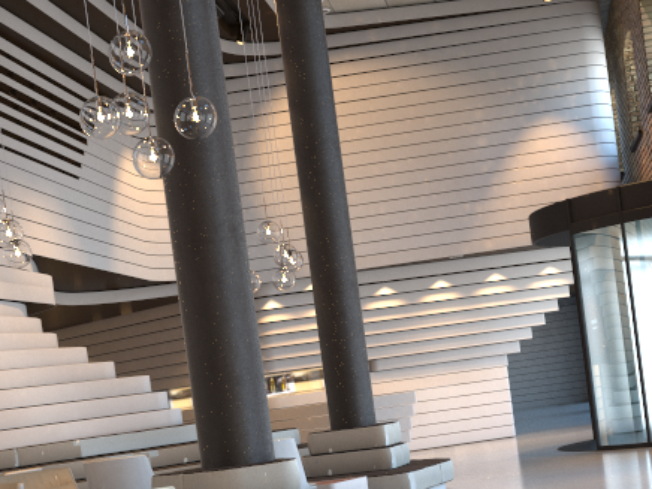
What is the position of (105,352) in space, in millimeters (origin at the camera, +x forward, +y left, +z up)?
(21169, 3543, -1701)

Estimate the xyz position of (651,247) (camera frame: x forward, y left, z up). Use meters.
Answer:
(14.58, -3.36, -0.08)

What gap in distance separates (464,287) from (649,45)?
463 cm

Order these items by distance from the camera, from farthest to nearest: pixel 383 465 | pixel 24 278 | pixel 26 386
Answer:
pixel 24 278 → pixel 26 386 → pixel 383 465

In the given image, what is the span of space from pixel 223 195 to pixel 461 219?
12768 mm

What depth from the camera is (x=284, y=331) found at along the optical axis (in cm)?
1933

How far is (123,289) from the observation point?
18.6 meters

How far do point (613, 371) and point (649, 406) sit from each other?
54cm

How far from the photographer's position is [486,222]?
62.9 feet

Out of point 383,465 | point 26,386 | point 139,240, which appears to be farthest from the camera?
point 139,240

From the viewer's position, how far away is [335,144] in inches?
436

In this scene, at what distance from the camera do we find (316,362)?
19.6m

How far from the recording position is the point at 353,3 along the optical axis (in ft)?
60.9

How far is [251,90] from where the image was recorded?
1913 centimetres

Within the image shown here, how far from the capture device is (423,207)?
19135 millimetres

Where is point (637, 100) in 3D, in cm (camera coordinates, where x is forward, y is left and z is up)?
(1992, -431, 193)

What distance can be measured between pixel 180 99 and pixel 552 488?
18.8ft

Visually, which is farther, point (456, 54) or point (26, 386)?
point (456, 54)

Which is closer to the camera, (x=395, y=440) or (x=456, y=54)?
(x=395, y=440)

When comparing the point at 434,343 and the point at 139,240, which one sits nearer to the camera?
the point at 139,240

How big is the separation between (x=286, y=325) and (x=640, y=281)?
20.2ft

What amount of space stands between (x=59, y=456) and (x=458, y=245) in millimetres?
8975

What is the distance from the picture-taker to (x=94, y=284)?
57.5 feet
